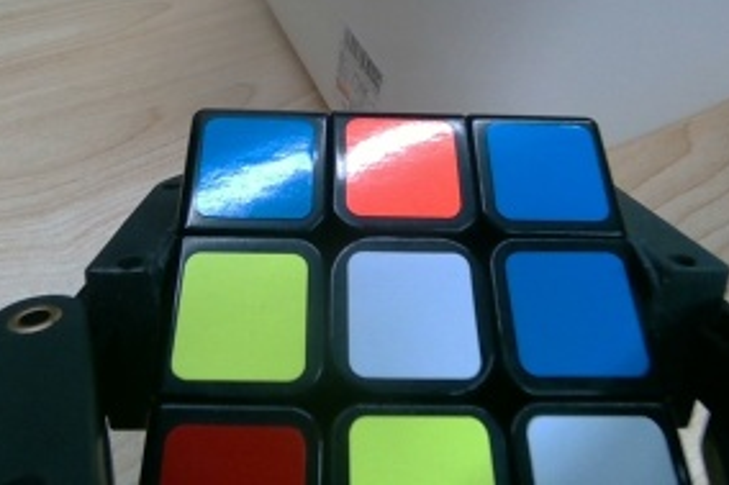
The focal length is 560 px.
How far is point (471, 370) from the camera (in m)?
0.067
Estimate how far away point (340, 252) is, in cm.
7.5
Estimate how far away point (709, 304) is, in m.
0.070
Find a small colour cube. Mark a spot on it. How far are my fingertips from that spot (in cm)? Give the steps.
Where the fingertips would meet: at (368, 214), depth: about 11.4 cm
Small colour cube: at (257, 150), depth: about 8.3 cm
Forward = object depth - fingertip depth = 8.3 - 11.4 = -3.1 cm
Right of the fingertips: about -1.9 cm
Down from the fingertips: about -1.2 cm
Straight-line distance = sqrt(forward^2 + right^2 + down^2) = sqrt((-3.1)^2 + (-1.9)^2 + (-1.2)^2) = 3.8 cm
